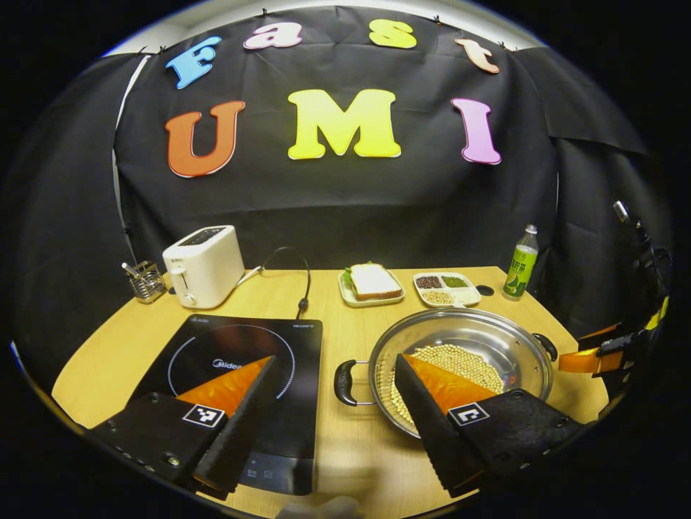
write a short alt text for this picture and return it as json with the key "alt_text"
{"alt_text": "fisheye view of an open gripper over a wooden table with a cooktop, a metal pan, a toaster and a sandwich, in front of a black curtain with colourful letters"}
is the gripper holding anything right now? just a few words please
no, it's open and empty
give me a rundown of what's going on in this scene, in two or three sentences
an open gripper with orange inner faces reaches over a wooden table set up like a little kitchen, with a black midea cooktop, a metal pan of small yellowish beads or beans, and a white toaster. towards the back there's a sandwich on a plate, a divided dish of small bits, a green-labelled bottle and a small wire holder. behind it all hangs a black curtain with colourful letters spelling fast umi.
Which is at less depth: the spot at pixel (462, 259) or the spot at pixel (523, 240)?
spot at pixel (523, 240)
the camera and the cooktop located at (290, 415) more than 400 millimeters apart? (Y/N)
N
